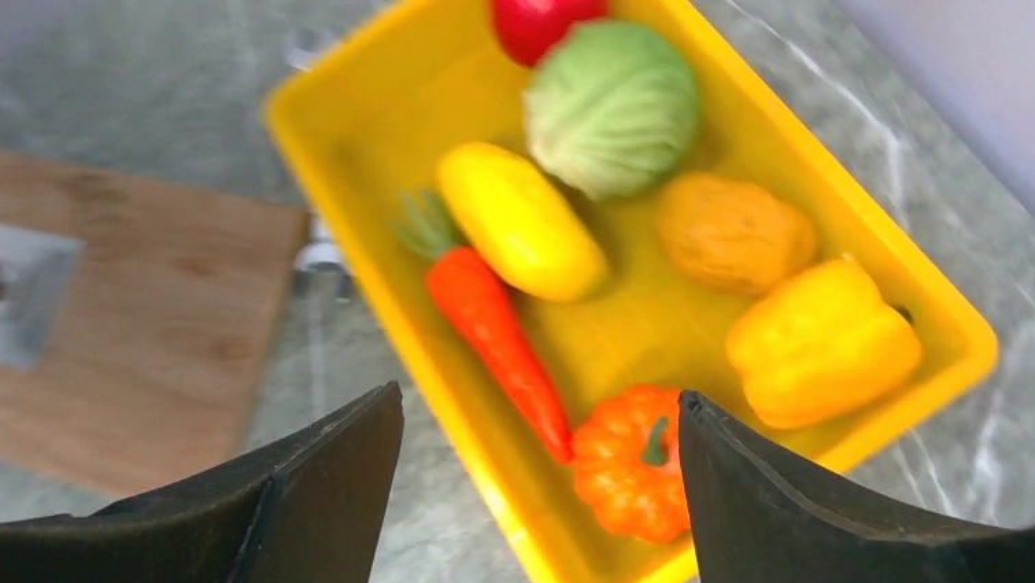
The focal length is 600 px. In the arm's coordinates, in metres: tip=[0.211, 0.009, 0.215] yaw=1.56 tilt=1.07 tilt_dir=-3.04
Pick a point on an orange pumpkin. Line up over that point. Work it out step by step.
Orange pumpkin: pixel (627, 469)
Where the gripper would land: (613, 422)
Error right in the picture ≈ 0.007 m
Error up in the picture ≈ -0.023 m
Picture right, in the arm's axes = (cos(yaw), sin(yaw)) = (cos(1.56), sin(1.56)) = (0.011, 1.000)
Picture up, in the arm's axes = (-sin(yaw), cos(yaw)) = (-1.000, 0.011)
Move = error right * picture right + error up * picture up = 0.007 * (0.011, 1.000) + (-0.023) * (-1.000, 0.011) = (0.023, 0.007) m
New position = tip + move = (0.211, 0.009) + (0.023, 0.007) = (0.234, 0.016) m
Length of the move = sqrt(0.023^2 + 0.007^2) = 0.024 m
Lined up before the move (within 0.02 m)? 0.024 >= 0.02, so no
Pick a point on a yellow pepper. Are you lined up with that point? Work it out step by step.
Yellow pepper: pixel (824, 350)
Where the gripper would land: (613, 422)
Error right in the picture ≈ 0.103 m
Error up in the picture ≈ 0.033 m
Picture right, in the arm's axes = (cos(yaw), sin(yaw)) = (cos(1.56), sin(1.56)) = (0.011, 1.000)
Picture up, in the arm's axes = (-sin(yaw), cos(yaw)) = (-1.000, 0.011)
Move = error right * picture right + error up * picture up = 0.103 * (0.011, 1.000) + 0.033 * (-1.000, 0.011) = (-0.032, 0.103) m
New position = tip + move = (0.211, 0.009) + (-0.032, 0.103) = (0.179, 0.112) m
Length of the move = sqrt((-0.032)^2 + 0.103^2) = 0.108 m
Lined up (within 0.02 m)? 0.108 >= 0.02, so no
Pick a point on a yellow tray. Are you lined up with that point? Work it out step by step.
Yellow tray: pixel (409, 92)
Where the gripper would land: (613, 422)
Error right in the picture ≈ -0.144 m
Error up in the picture ≈ 0.229 m
Picture right, in the arm's axes = (cos(yaw), sin(yaw)) = (cos(1.56), sin(1.56)) = (0.011, 1.000)
Picture up, in the arm's axes = (-sin(yaw), cos(yaw)) = (-1.000, 0.011)
Move = error right * picture right + error up * picture up = -0.144 * (0.011, 1.000) + 0.229 * (-1.000, 0.011) = (-0.231, -0.141) m
New position = tip + move = (0.211, 0.009) + (-0.231, -0.141) = (-0.020, -0.132) m
Length of the move = sqrt((-0.231)^2 + (-0.141)^2) = 0.271 m
Lined up (within 0.02 m)? 0.271 >= 0.02, so no
